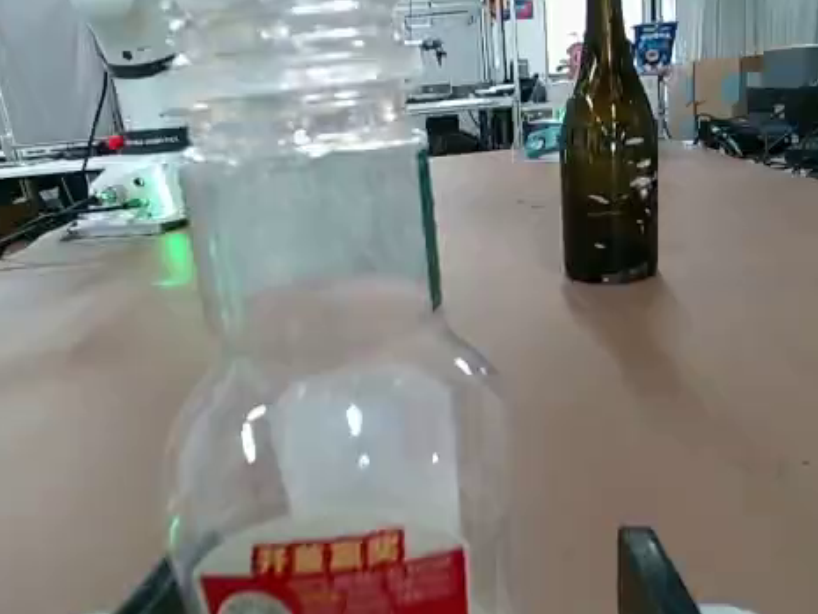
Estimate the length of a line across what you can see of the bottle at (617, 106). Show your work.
Real size ≈ 7.1 cm
Edges: (567, 106), (650, 106)
Apparent size = 650 - 567 = 83 px
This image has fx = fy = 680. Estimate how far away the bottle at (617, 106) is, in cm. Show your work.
Depth = focal length × real size / apparent size = 680 × 7.1 / 83 = 58.2 cm
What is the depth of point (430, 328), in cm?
11.4
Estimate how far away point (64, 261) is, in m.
0.90
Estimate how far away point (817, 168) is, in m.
1.14
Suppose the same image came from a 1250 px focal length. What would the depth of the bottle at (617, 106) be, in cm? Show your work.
Depth = focal length × real size / apparent size = 1250 × 7.1 / 83 = 106.9 cm
